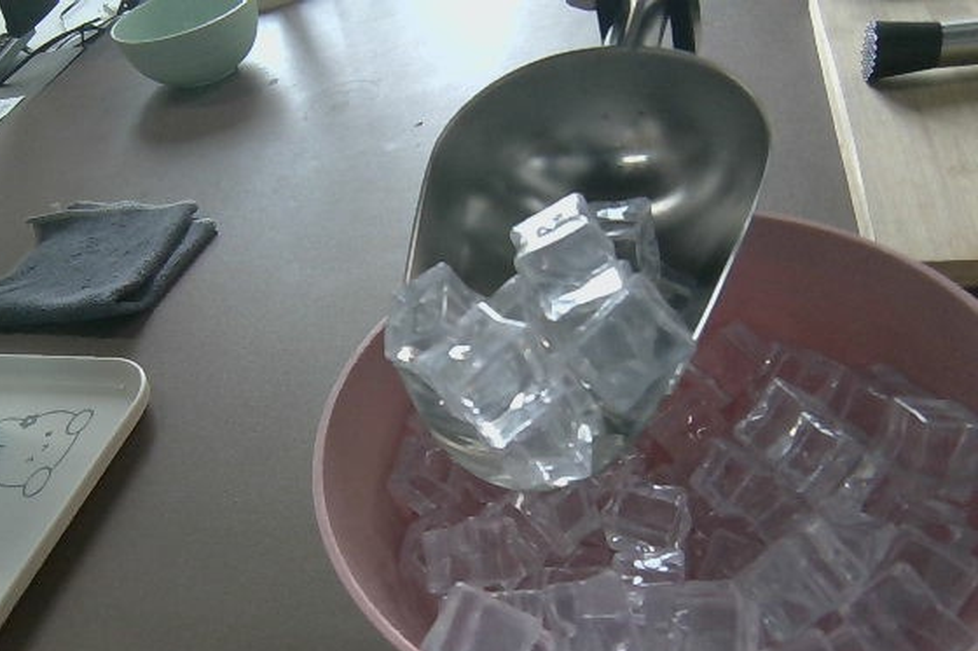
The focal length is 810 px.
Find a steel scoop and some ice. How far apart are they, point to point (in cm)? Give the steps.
Steel scoop: at (626, 121), depth ≈ 25.2 cm
Ice: at (486, 641), depth ≈ 20.9 cm
Offset across the image ≈ 15.7 cm
Depth offset = 25.2 - 20.9 = 4.3 cm
Straight-line distance = √(offset across the image² + depth offset²) = √(15.7² + 4.3²) = 16.3 cm
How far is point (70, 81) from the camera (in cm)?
83.0
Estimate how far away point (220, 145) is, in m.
0.644
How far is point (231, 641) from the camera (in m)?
0.323
